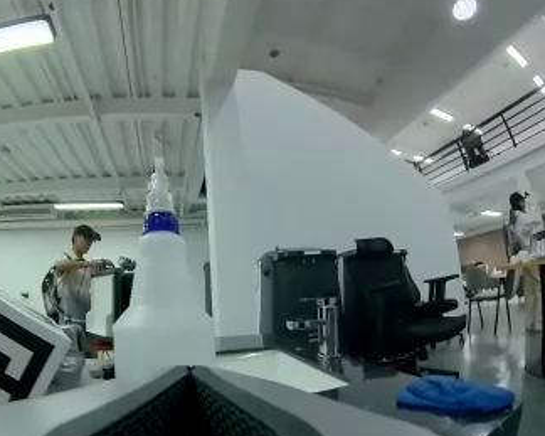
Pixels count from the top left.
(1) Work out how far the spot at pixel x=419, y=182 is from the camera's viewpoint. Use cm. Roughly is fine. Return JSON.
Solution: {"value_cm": 369}
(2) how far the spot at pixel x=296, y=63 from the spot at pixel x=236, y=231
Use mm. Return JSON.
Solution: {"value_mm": 5357}
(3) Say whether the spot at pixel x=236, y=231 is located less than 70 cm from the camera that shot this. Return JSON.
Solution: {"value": false}
